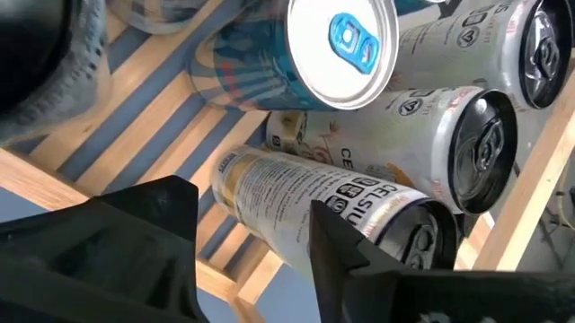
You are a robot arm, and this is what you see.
Question: Check whether point (230, 71) lies at a greater depth than point (231, 126). (Y/N)
Answer: N

Question: please estimate depth for point (279, 38)
Give it in inches.
Answer: 3.7in

Question: checking depth order, point (113, 267) or point (7, 148) nearer the camera?
Answer: point (113, 267)

Question: What depth does the camera see point (526, 213) at? Give it in inches.
Answer: 5.6in

Question: Estimate the distance between the camera and point (141, 249). Give it in inches.
Answer: 2.6in

Question: Quick check: how far is point (231, 126) from point (526, 213)? Give it in inches.
Answer: 7.2in

Question: How far off is point (113, 267) from point (230, 71)? Give it in inches.
Answer: 3.9in

